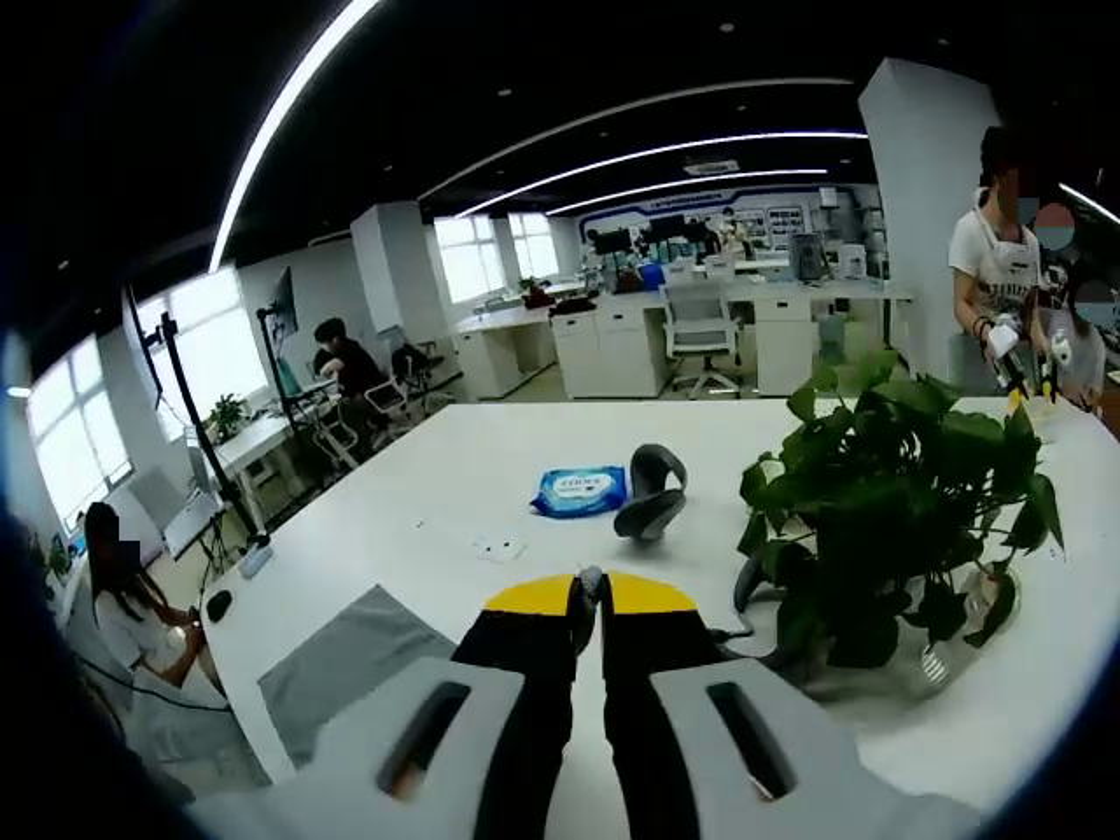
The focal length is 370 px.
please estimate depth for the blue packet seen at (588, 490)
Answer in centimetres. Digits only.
66.5
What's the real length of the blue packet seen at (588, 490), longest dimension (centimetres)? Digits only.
16.3
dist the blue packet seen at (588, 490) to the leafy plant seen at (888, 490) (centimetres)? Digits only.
52.1
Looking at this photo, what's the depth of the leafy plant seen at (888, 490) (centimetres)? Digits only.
19.6
